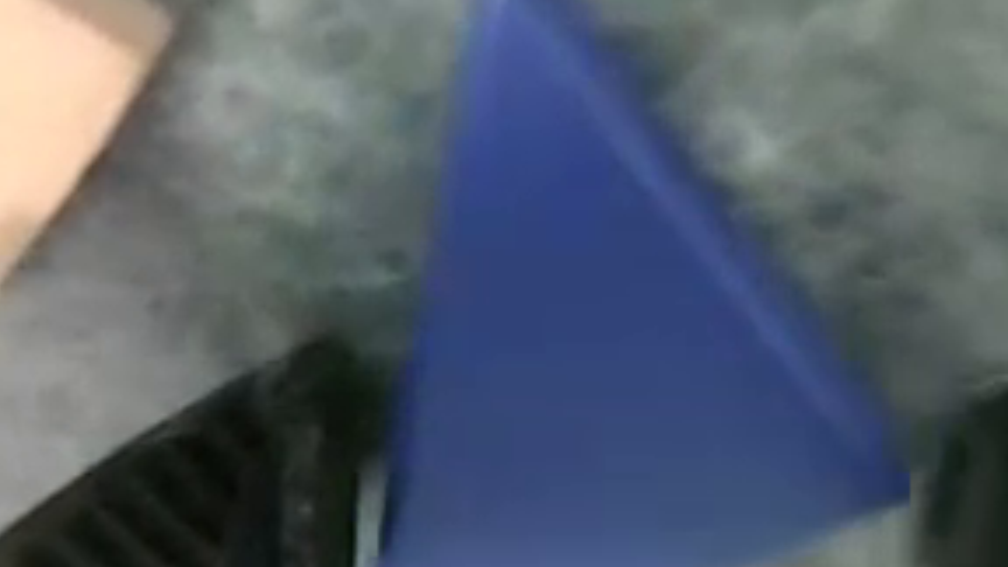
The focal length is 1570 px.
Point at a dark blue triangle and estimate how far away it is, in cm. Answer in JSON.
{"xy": [575, 313], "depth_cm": 10.2}
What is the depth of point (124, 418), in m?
0.114
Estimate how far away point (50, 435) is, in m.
0.115
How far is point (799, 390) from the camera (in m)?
0.105
